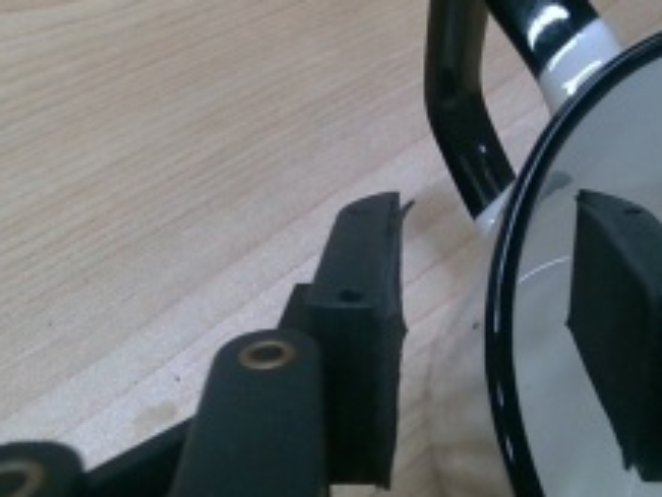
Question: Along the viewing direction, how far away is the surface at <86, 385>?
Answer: 6.4 inches

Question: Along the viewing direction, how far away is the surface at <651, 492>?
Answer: 5.9 inches

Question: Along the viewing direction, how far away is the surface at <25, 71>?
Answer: 7.3 inches

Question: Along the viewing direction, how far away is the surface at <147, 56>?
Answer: 7.3 inches

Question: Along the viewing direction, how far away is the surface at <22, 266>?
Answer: 6.8 inches

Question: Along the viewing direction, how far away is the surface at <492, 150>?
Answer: 5.6 inches

